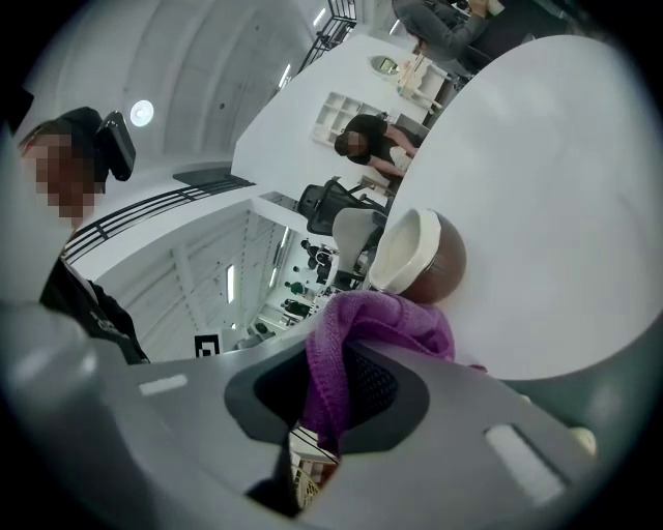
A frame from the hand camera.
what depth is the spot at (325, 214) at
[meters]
1.458
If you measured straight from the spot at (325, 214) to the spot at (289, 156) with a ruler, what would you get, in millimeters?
2344
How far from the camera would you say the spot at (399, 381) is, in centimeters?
5.6
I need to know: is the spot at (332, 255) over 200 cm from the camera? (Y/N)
Y.
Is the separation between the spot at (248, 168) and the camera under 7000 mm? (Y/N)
Y.
